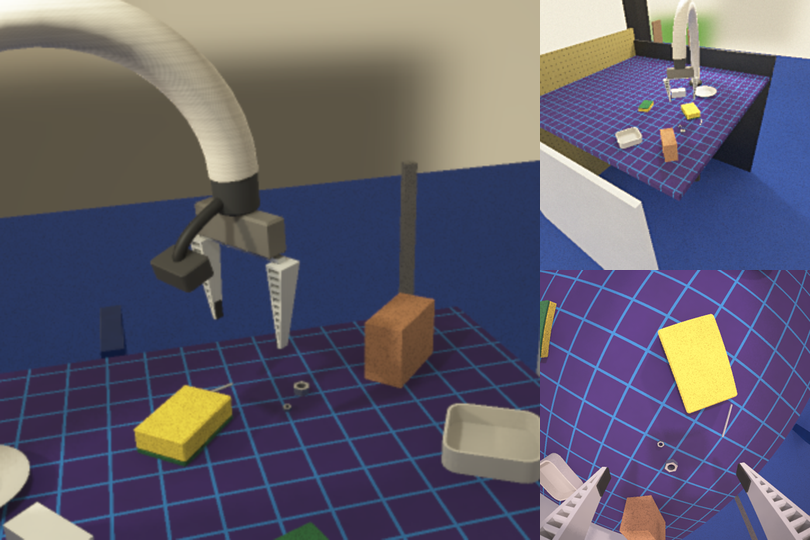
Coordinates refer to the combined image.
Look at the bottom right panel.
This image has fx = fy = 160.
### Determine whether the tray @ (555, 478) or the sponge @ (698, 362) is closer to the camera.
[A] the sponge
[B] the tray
A

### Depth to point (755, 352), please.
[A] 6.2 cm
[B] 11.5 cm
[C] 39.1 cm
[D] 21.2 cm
D

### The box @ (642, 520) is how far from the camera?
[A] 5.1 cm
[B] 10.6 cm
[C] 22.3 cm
C

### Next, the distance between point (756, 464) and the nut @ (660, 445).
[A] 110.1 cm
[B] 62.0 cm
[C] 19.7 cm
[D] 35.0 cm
C

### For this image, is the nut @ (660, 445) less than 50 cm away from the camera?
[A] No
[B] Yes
B

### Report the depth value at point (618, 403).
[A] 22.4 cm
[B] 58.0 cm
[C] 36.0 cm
A

